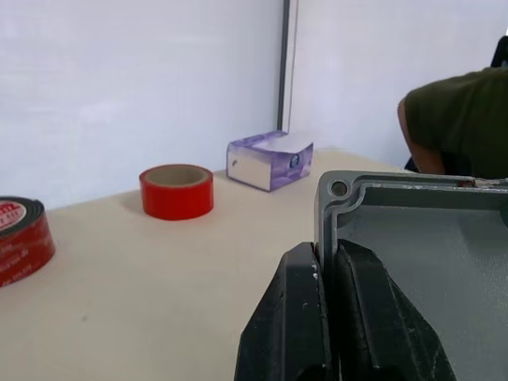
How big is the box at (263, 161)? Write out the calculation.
True size: about 14.7 cm
Edge pixels: (226, 161), (311, 161)
Size in the image = 311 - 226 = 85 px
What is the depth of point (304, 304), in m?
0.065
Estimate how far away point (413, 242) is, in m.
0.107
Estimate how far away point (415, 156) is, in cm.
85.4
